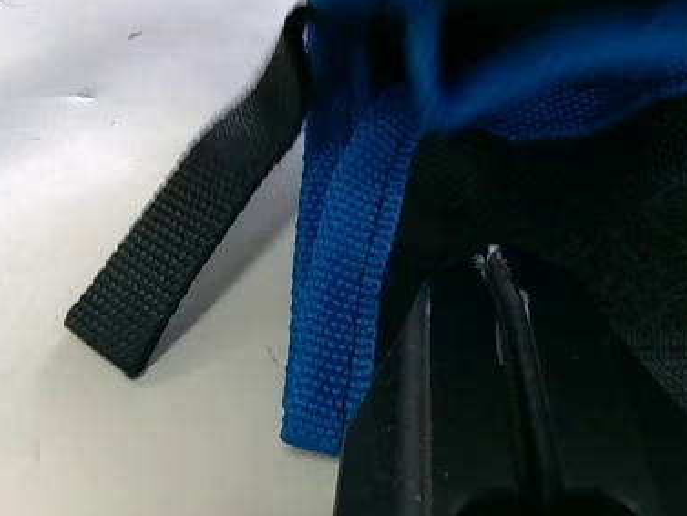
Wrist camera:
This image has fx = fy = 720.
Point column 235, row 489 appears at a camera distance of 92 millimetres.
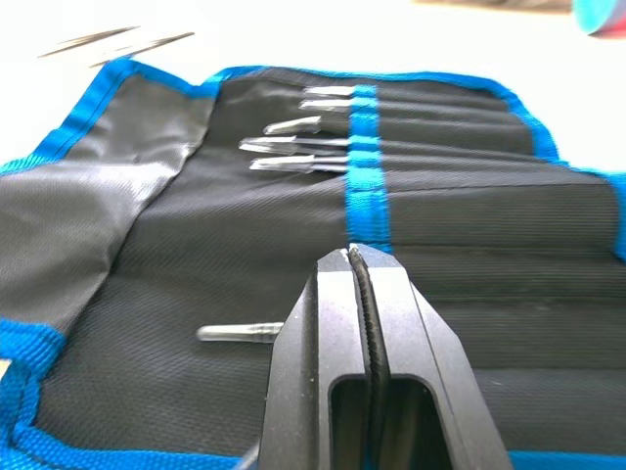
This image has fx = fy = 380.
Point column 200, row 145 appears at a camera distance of 176 millimetres.
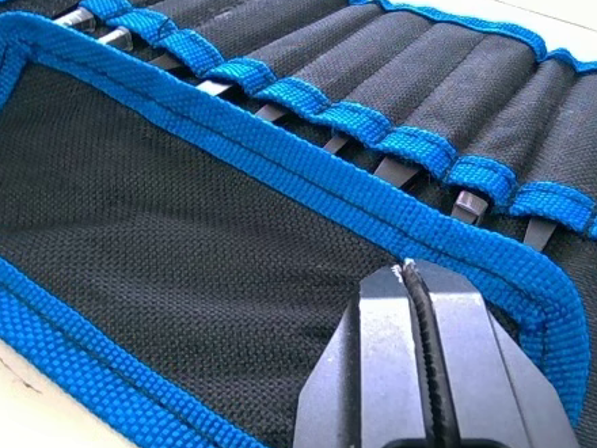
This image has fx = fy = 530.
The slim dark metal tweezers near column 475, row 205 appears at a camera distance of 118 millimetres.
